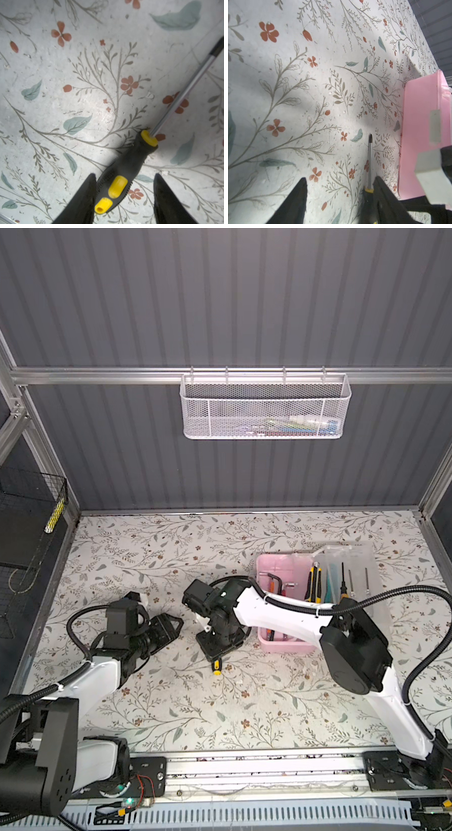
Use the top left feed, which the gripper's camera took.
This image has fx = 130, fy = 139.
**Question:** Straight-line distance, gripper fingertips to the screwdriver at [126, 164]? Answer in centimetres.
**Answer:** 1.1

